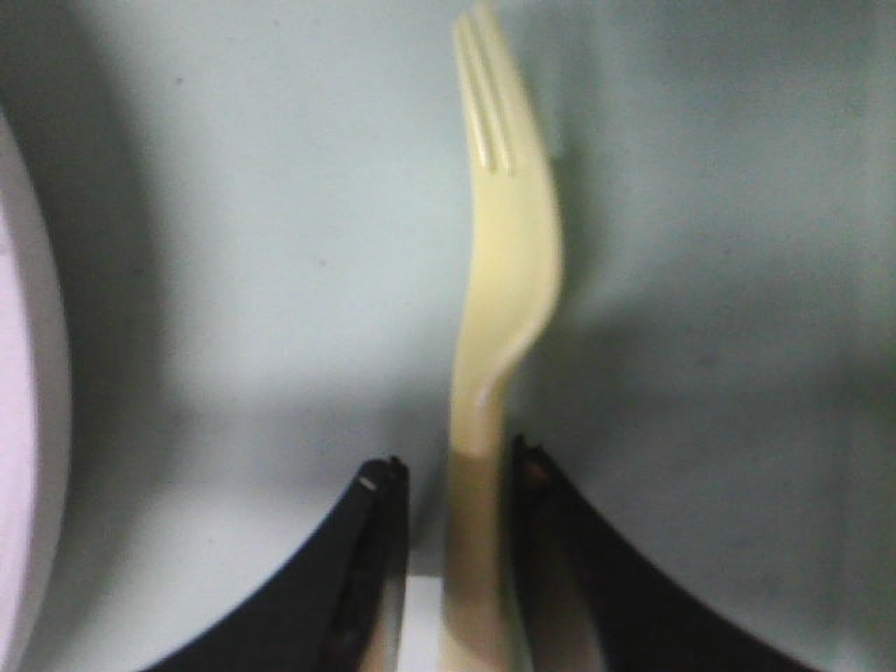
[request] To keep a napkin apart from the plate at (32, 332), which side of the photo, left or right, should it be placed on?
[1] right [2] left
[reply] [1] right
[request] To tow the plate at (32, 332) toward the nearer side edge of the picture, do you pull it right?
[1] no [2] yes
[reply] [1] no
